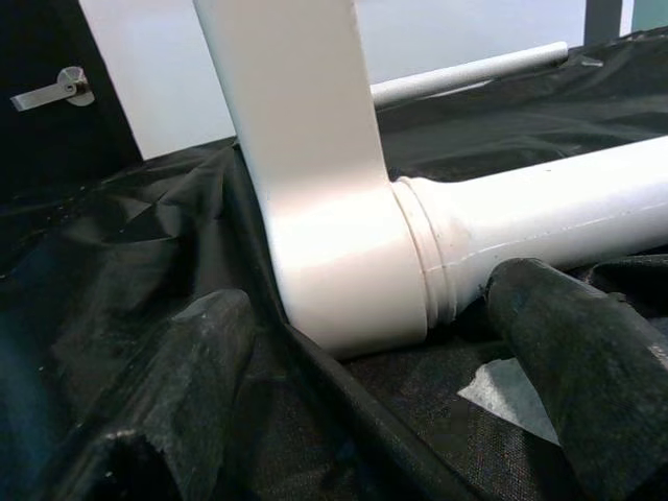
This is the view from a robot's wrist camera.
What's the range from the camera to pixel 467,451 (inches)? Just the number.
3.3
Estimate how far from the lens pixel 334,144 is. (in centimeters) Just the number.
10.3
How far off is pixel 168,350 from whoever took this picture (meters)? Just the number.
0.068
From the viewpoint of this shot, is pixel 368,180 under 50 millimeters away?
no
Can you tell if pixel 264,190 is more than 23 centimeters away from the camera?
no
